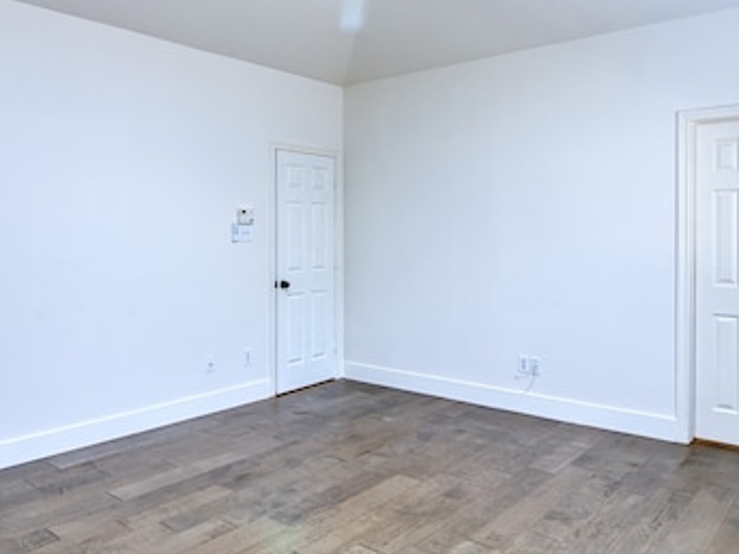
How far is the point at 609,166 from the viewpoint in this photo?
4.60m

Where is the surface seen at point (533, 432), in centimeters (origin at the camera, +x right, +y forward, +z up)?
(111, 459, -107)

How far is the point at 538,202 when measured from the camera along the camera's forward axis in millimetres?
4916

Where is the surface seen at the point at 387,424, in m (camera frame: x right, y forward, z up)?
(0.12, 4.72, -1.06)

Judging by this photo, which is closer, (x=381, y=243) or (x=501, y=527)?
(x=501, y=527)

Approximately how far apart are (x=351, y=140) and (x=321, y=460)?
313cm

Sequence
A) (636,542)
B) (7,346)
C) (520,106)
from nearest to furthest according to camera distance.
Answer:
(636,542), (7,346), (520,106)

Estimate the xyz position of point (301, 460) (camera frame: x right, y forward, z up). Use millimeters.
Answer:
(-426, 3941, -1122)

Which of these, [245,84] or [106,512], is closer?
[106,512]

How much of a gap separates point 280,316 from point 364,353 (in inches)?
37.6

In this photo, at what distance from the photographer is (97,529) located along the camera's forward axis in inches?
117

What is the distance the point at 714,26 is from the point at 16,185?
438 centimetres

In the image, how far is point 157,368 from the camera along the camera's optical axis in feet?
14.8

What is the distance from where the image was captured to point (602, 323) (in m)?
4.69

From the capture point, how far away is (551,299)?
4.90 metres

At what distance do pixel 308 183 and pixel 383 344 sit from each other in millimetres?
1603

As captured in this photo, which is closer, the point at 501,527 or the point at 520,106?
the point at 501,527

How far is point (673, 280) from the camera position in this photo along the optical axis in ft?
14.4

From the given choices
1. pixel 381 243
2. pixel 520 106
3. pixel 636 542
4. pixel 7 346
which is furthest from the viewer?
pixel 381 243

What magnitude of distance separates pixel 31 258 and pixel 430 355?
10.6 feet

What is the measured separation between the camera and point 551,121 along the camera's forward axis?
481 centimetres

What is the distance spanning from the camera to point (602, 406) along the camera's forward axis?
472 cm

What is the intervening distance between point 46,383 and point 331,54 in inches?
132
